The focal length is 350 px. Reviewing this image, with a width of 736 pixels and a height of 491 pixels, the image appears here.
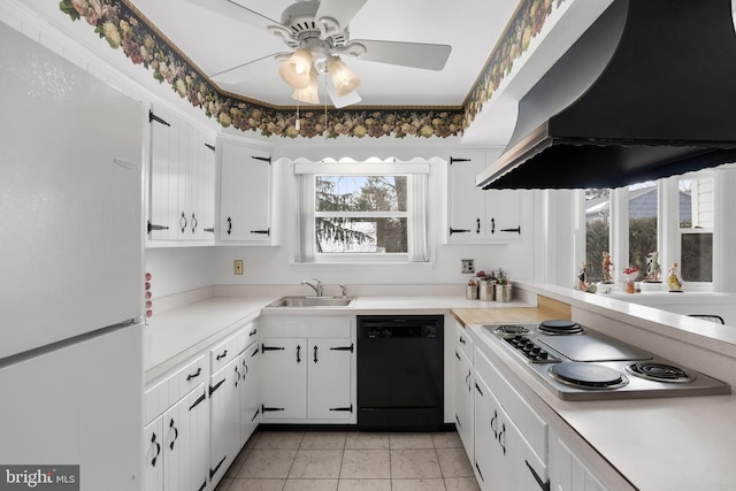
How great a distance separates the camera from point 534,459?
1.16 meters

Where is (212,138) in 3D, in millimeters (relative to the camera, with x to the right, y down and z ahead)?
(-1176, -807, 2656)

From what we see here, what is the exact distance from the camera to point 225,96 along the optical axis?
2.86m

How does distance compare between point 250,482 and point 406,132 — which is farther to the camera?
point 406,132

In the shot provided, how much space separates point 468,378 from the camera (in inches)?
83.6

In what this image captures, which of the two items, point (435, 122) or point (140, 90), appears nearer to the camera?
point (140, 90)

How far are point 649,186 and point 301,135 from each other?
10.5ft

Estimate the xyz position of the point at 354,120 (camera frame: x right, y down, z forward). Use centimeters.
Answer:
(-11, -109, 306)

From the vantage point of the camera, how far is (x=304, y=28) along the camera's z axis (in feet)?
4.78

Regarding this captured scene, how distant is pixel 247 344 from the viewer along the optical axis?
2338 millimetres

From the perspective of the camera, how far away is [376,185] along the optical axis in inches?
133

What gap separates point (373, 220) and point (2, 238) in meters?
2.87

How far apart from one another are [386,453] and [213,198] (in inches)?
86.2

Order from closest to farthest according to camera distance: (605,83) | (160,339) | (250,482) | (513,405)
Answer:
(605,83) < (513,405) < (160,339) < (250,482)

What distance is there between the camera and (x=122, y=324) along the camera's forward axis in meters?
0.96

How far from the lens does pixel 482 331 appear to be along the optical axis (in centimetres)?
190

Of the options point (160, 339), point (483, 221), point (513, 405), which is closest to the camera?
point (513, 405)

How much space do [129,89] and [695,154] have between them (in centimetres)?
254

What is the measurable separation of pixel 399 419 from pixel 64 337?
2243 mm

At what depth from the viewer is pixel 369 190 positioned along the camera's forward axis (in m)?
3.39

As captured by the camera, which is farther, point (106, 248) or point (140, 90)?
point (140, 90)

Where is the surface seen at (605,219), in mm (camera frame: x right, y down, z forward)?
(2180, -243, 3232)

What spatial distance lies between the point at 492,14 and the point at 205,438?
8.72 ft
